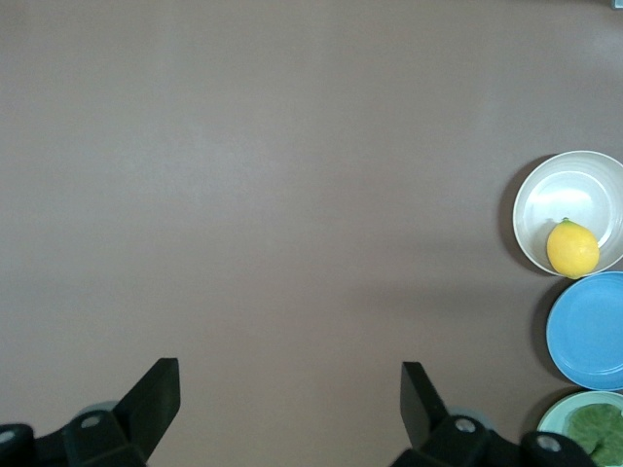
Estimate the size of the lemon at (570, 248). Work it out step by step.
True span ≈ 7.9 cm
Edges: (552, 231), (592, 270)
Apparent span = √((592 - 552)² + (270 - 231)²) = 56 px
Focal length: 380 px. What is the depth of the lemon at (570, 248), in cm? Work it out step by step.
Depth = focal length × true span / apparent span = 380 × 7.9 / 56 = 53.6 cm
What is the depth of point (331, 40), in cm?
59.2
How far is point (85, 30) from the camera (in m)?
0.601
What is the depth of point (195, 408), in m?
0.656
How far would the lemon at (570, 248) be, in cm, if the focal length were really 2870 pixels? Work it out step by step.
Depth = focal length × true span / apparent span = 2870 × 7.9 / 56 = 404.9 cm
